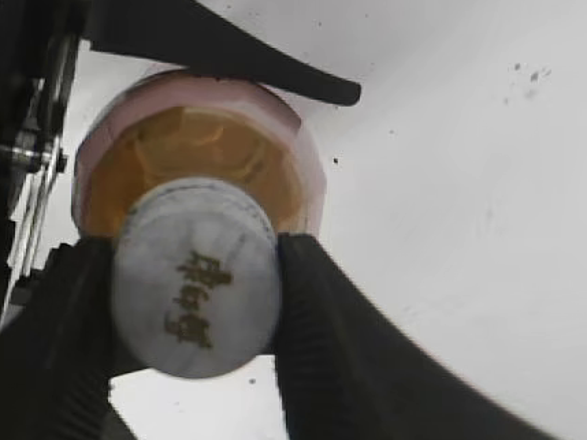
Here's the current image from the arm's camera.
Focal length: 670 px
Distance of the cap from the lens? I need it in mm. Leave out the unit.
97
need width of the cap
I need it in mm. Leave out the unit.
25
